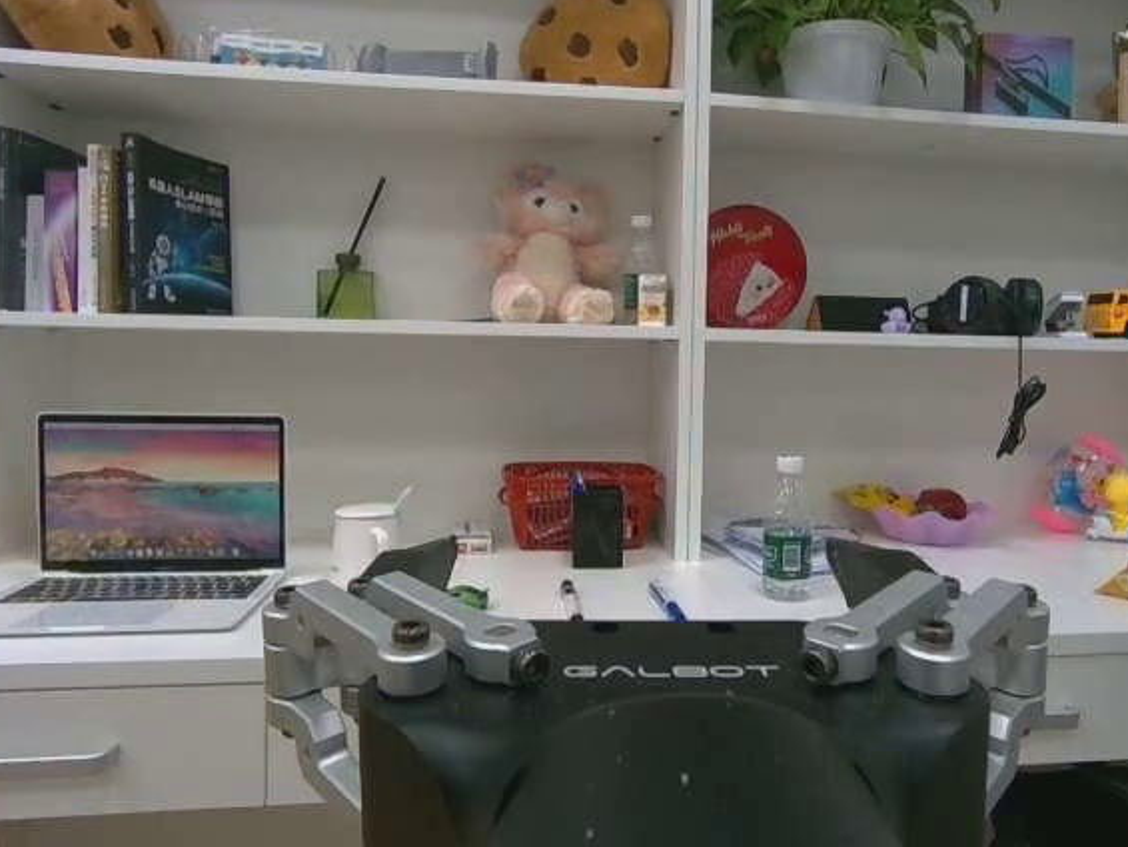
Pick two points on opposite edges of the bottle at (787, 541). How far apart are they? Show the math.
True size: about 17.6 cm
Edge pixels: (787, 456), (787, 600)
Size in pixels = 600 - 456 = 144 px
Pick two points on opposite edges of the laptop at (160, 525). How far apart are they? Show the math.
True size: about 29.8 cm
Edge pixels: (38, 525), (284, 525)
Size in pixels = 284 - 38 = 246 px
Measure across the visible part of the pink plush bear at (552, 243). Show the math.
True size: about 19.5 cm
Edge pixels: (488, 241), (609, 245)
Size in pixels = sqrt((609 - 488)^2 + (245 - 241)^2) = 121 px
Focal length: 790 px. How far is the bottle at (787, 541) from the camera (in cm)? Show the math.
Distance = focal length * true size / size in pixels = 790 * 17.6 / 144 = 96.6 cm
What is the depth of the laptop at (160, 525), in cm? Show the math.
Distance = focal length * true size / size in pixels = 790 * 29.8 / 246 = 95.7 cm
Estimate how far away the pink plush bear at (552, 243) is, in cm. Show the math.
Distance = focal length * true size / size in pixels = 790 * 19.5 / 121 = 127.3 cm
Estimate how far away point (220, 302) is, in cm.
123.9
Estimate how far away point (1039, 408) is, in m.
1.466
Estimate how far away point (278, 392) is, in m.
1.290
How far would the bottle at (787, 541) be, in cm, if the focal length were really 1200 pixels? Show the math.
Distance = focal length * true size / size in pixels = 1200 * 17.6 / 144 = 146.7 cm
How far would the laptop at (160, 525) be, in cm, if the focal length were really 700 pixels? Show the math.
Distance = focal length * true size / size in pixels = 700 * 29.8 / 246 = 84.8 cm
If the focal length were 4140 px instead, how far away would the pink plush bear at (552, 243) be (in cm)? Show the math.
Distance = focal length * true size / size in pixels = 4140 * 19.5 / 121 = 667.2 cm
